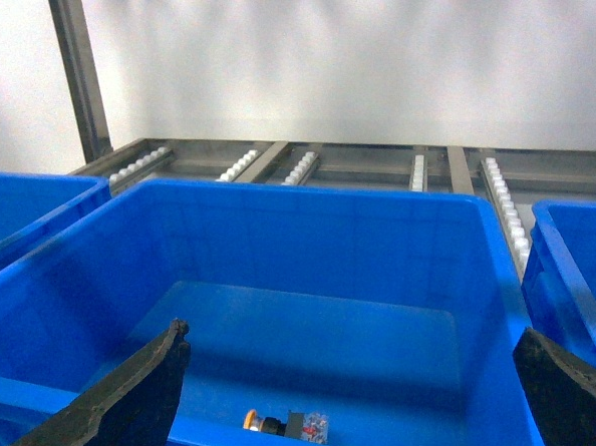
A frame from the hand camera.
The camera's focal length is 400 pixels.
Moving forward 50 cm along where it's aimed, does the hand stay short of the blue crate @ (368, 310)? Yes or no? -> no
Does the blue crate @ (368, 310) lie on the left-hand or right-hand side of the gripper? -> right
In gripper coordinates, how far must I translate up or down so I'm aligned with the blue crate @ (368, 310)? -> 25.9 cm down
